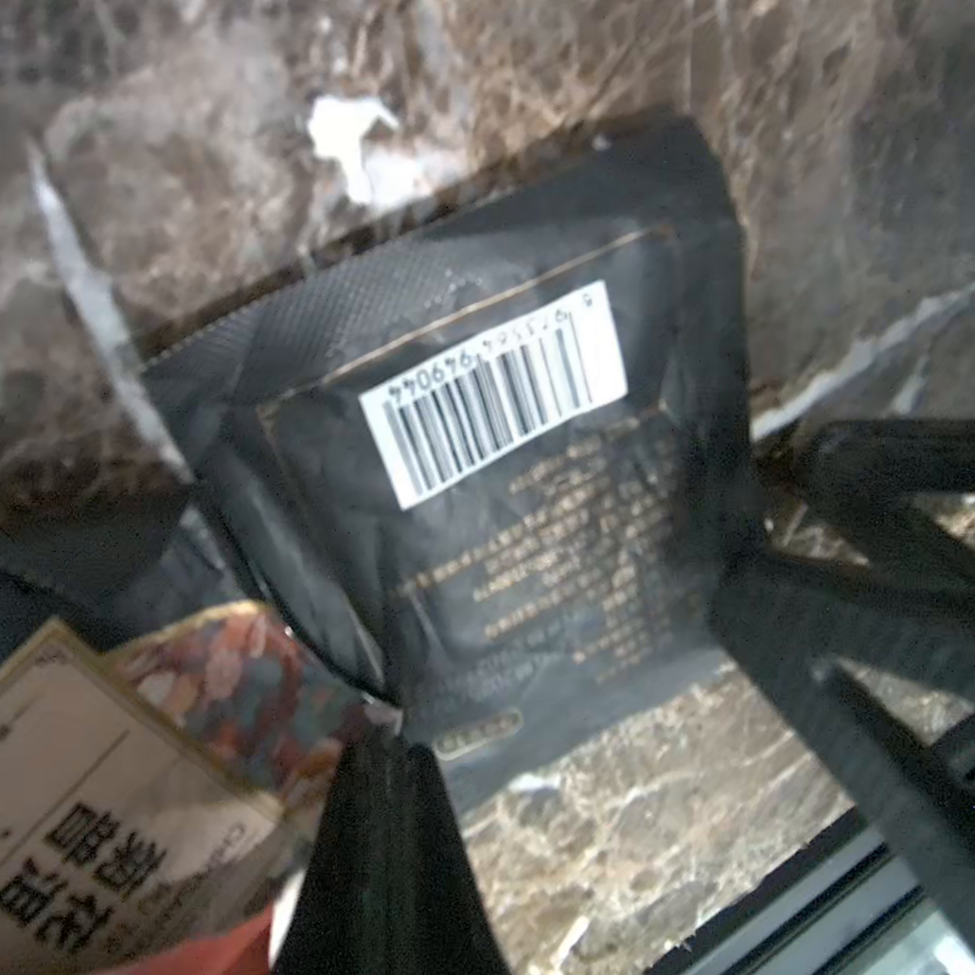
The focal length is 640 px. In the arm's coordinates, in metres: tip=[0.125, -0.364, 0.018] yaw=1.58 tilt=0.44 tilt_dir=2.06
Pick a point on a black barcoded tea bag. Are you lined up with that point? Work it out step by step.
Black barcoded tea bag: pixel (489, 469)
Where the gripper would land: (389, 751)
Offset right in the picture ≈ 0.010 m
Offset up in the picture ≈ 0.046 m
Picture right, in the arm's axes = (cos(yaw), sin(yaw)) = (cos(1.58), sin(1.58)) = (-0.009, 1.000)
Picture up, in the arm's axes = (-sin(yaw), cos(yaw)) = (-1.000, -0.009)
Move = offset right × picture right + offset up × picture up = 0.010 × (-0.009, 1.000) + 0.046 × (-1.000, -0.009) = (-0.046, 0.010) m
Target = tip + move = (0.125, -0.364) + (-0.046, 0.010) = (0.079, -0.354) m
Length of the move = √((-0.046)² + 0.010²) = 0.047 m
Lined up (within 0.02 m)? 0.047 ≥ 0.02, so no
